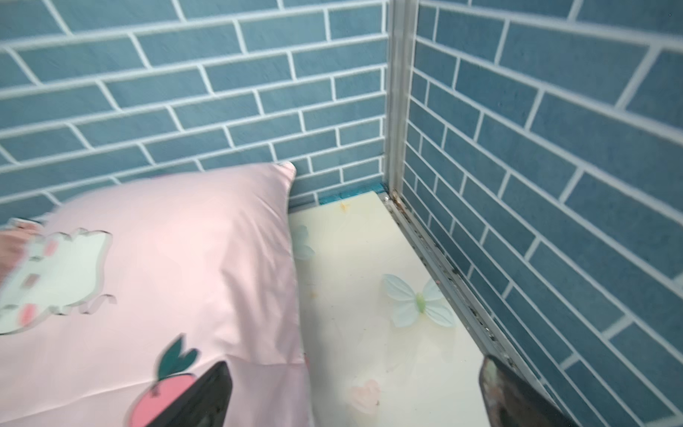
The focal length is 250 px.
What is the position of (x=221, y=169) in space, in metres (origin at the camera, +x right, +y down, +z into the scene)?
(-0.192, -0.065, 0.411)

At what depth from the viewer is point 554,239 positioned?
255 mm

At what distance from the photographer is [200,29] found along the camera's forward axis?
344mm

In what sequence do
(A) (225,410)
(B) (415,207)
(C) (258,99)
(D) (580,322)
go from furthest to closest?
(B) (415,207)
(C) (258,99)
(D) (580,322)
(A) (225,410)

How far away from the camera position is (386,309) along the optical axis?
36.5cm

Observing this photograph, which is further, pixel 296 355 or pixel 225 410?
pixel 296 355

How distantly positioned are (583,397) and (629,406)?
0.05 meters

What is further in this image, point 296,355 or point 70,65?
point 70,65

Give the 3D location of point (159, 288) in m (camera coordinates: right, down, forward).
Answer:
(-0.189, 0.073, 0.263)

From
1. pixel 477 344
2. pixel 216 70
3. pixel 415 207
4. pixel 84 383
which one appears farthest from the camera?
pixel 415 207

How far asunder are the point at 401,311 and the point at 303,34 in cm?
40.7

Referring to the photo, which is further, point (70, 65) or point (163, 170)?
point (163, 170)

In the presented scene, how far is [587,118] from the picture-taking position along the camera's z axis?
20.4cm

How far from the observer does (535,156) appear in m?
0.26

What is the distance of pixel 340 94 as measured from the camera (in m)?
0.45

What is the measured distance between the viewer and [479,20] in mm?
282

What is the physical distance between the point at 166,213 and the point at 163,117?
15.2 cm

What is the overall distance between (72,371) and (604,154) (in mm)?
476

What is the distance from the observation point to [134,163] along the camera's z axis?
0.41 m

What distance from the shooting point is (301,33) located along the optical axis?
38.2cm

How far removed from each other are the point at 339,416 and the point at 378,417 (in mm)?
44

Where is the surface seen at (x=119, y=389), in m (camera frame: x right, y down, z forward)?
(-0.183, 0.136, 0.206)

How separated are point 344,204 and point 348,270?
15.6cm
